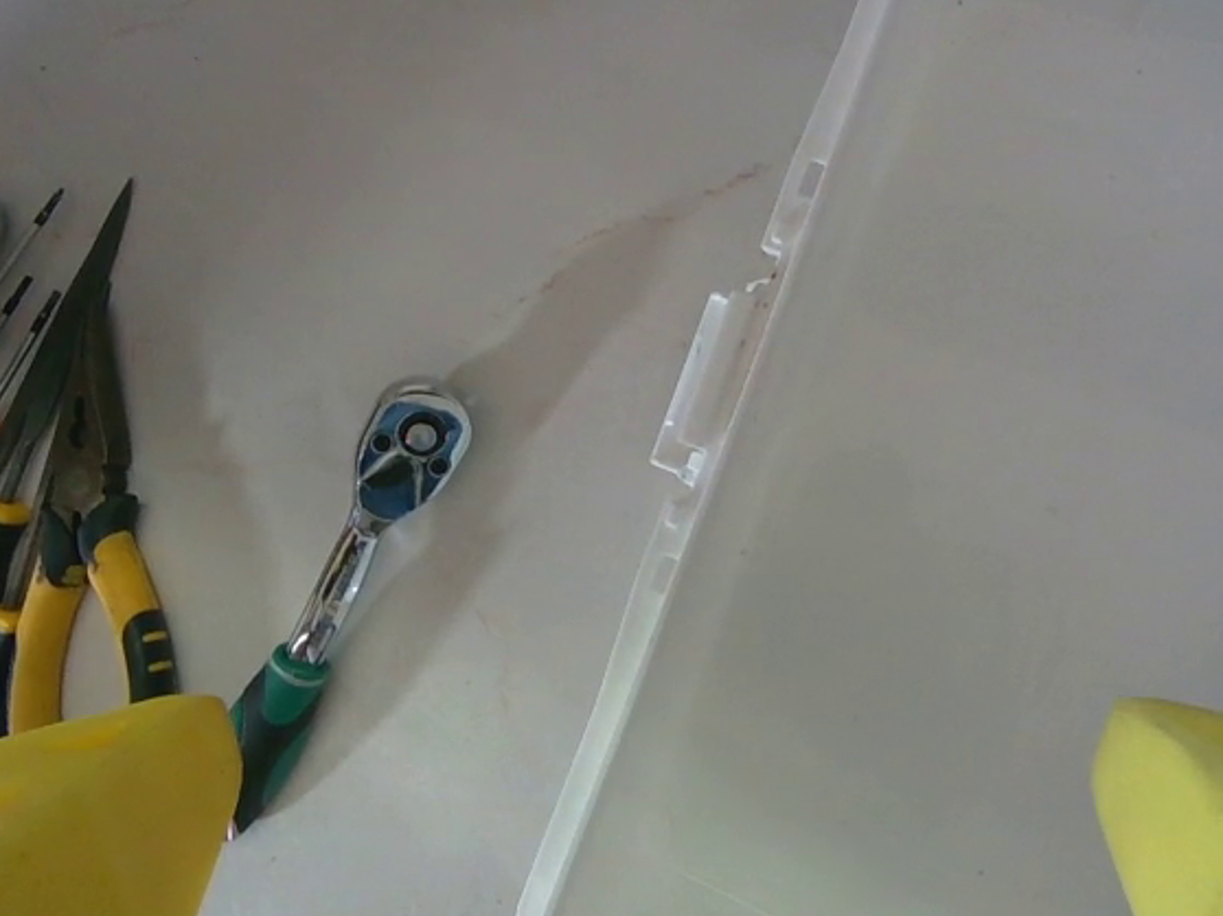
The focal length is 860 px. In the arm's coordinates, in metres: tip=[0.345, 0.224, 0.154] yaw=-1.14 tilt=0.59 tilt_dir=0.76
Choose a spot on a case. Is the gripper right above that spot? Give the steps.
Case: at (1011, 456)
Spot straight below the gripper: (772, 609)
Gap right in the image ≈ 0.060 m
Gap up in the image ≈ 0.040 m
Image right, in the arm's axes = (cos(yaw), sin(yaw)) = (cos(-1.14), sin(-1.14)) = (0.418, -0.909)
Image up, in the arm's axes = (-sin(yaw), cos(yaw)) = (0.909, 0.418)
Move = gap right × image right + gap up × image up = 0.060 × (0.418, -0.909) + 0.040 × (0.909, 0.418) = (0.061, -0.038) m
New position = tip + move = (0.345, 0.224) + (0.061, -0.038) = (0.406, 0.186) m
Length of the move = √(0.061² + (-0.038)²) = 0.072 m
Lined up (within 0.02 m)? 0.072 ≥ 0.02, so no
